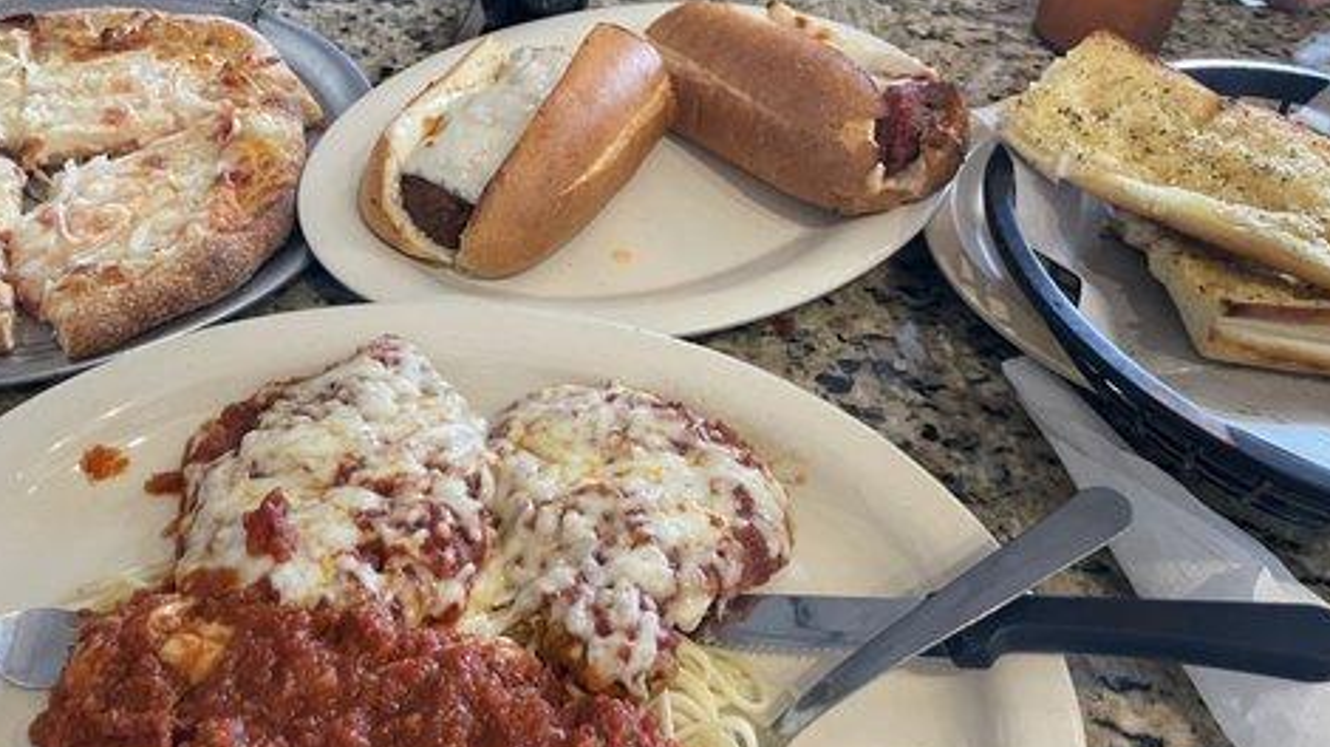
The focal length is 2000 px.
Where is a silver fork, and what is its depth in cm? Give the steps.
Location: (949, 615)
Edges: (759, 742), (1122, 496)
Size in the image = sqrt((1122 - 759)**2 + (742 - 496)**2) = 439 px
True size ~ 13.1 cm
Depth = focal length * true size / size in the image = 2000 * 13.1 / 439 = 59.7 cm
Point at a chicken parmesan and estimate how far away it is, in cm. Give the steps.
Location: (343, 488)
Edges: (182, 507), (490, 473)
Size in the image = sqrt((490 - 182)**2 + (507 - 473)**2) = 310 px
True size ~ 9.7 cm
Depth = focal length * true size / size in the image = 2000 * 9.7 / 310 = 62.6 cm
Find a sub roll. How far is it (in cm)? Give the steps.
Location: (810, 106)
Edges: (649, 38), (960, 162)
Size in the image = sqrt((960 - 649)**2 + (162 - 38)**2) = 335 px
True size ~ 13.5 cm
Depth = focal length * true size / size in the image = 2000 * 13.5 / 335 = 80.6 cm
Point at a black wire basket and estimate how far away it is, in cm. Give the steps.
Location: (1144, 394)
Edges: (1003, 151), (1257, 519)
Size in the image = sqrt((1257 - 1003)**2 + (519 - 151)**2) = 447 px
True size ~ 14.4 cm
Depth = focal length * true size / size in the image = 2000 * 14.4 / 447 = 64.4 cm
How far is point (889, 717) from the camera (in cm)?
60.0
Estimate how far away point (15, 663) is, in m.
0.605
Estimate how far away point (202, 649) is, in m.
0.590
